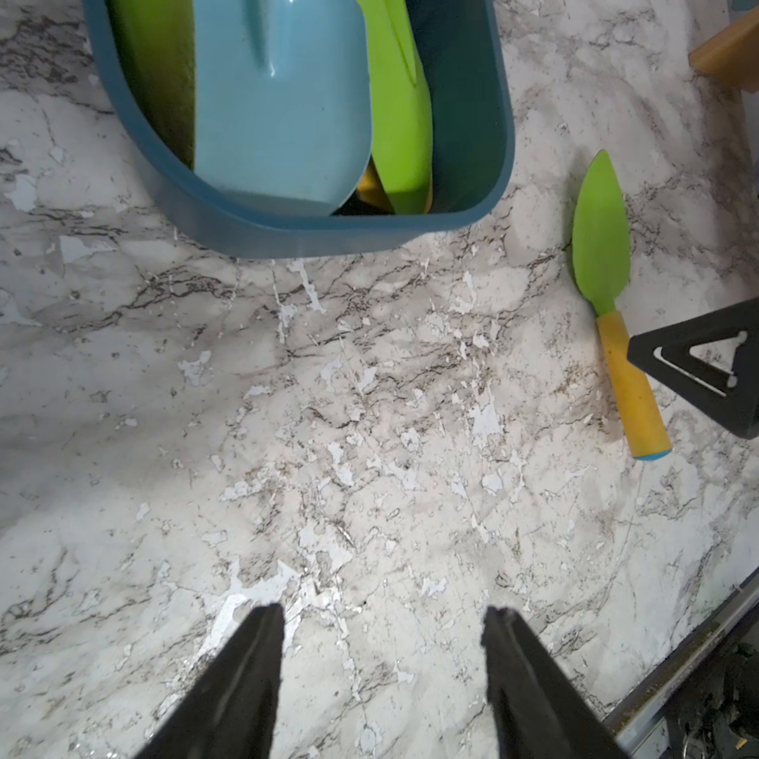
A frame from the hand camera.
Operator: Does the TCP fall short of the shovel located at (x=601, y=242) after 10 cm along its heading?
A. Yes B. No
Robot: A
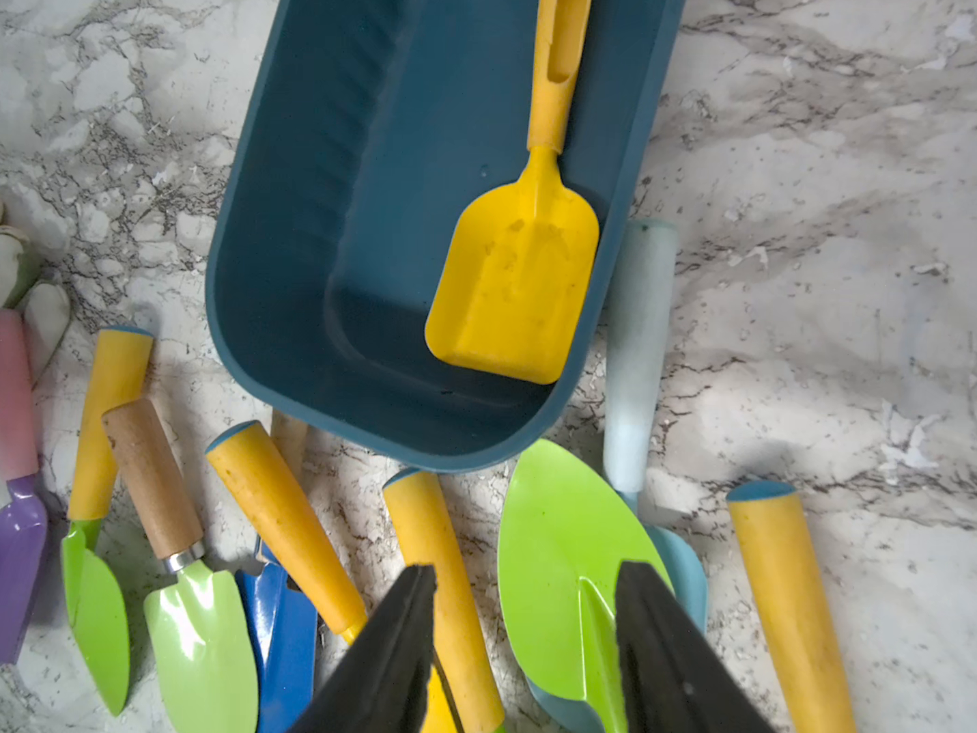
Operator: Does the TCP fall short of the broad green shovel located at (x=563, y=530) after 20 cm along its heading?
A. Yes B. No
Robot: B
